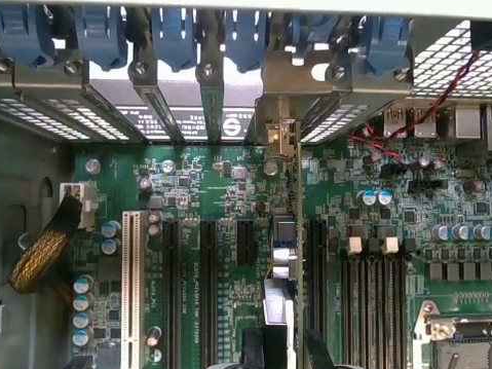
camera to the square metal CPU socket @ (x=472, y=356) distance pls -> 0.234 m.
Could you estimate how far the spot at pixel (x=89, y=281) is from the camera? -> 0.219 m.
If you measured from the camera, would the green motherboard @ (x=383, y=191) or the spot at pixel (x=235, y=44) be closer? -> The spot at pixel (x=235, y=44).
